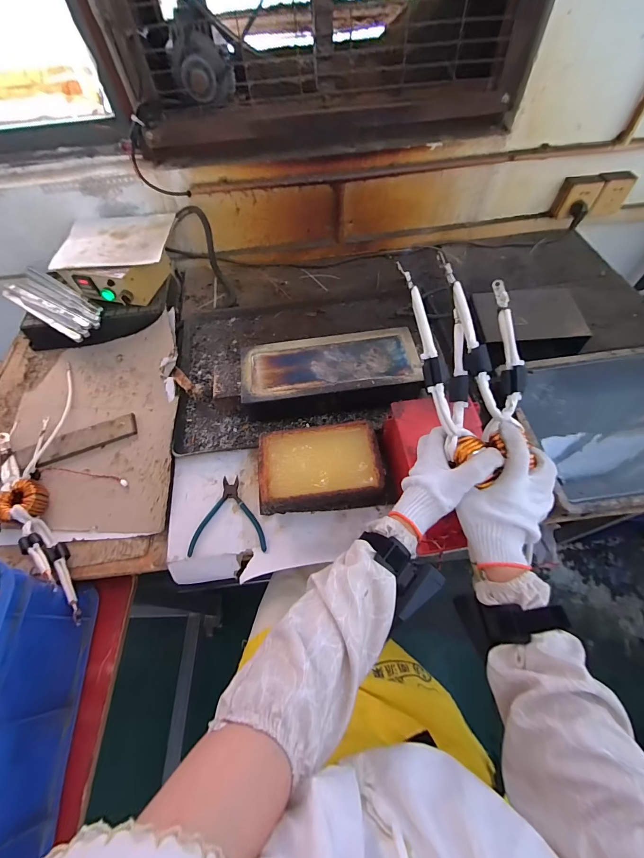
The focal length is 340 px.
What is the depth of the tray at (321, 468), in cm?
60.6
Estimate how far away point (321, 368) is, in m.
0.642
